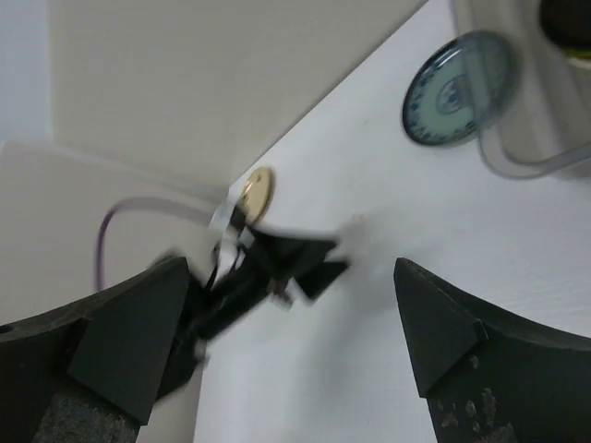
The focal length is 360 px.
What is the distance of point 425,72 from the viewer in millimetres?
493

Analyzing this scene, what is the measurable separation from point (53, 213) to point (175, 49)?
1.683ft

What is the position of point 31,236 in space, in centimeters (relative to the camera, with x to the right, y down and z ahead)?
(-62.3, 4.1, 82.1)

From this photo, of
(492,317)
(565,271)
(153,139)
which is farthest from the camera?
(153,139)

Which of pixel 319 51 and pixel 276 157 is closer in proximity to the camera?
pixel 319 51

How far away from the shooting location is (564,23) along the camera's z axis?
30.1 centimetres

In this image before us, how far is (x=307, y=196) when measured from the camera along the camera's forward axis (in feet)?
2.238

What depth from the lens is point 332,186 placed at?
0.621 metres

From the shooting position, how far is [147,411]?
0.366 feet

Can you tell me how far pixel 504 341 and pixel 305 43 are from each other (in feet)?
2.221

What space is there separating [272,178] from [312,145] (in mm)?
156

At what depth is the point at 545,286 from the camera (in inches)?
12.09

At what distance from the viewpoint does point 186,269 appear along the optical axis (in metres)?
0.147

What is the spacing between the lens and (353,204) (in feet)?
1.843

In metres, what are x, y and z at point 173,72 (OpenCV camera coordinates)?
(-0.258, -0.290, 0.712)

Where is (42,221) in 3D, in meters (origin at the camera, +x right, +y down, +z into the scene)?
(-0.616, 0.005, 0.844)

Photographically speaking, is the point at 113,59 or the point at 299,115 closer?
the point at 113,59

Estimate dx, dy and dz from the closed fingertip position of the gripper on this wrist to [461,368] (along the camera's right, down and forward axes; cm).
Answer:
(4.3, 1.7, -6.3)

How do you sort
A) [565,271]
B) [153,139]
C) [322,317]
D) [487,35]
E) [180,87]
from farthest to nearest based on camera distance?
1. [153,139]
2. [180,87]
3. [322,317]
4. [487,35]
5. [565,271]

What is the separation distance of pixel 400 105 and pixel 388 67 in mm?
94

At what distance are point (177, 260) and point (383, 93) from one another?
516 mm

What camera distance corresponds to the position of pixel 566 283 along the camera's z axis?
29.5 centimetres

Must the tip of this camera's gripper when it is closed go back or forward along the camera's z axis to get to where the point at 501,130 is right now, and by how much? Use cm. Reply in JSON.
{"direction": "forward", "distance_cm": 14.2}

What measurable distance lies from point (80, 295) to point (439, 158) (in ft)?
2.703

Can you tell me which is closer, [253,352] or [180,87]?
[253,352]

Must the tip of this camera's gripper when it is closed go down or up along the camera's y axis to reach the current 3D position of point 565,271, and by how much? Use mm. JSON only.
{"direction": "down", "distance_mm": 25}

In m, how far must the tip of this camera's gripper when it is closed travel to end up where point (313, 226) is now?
0.489
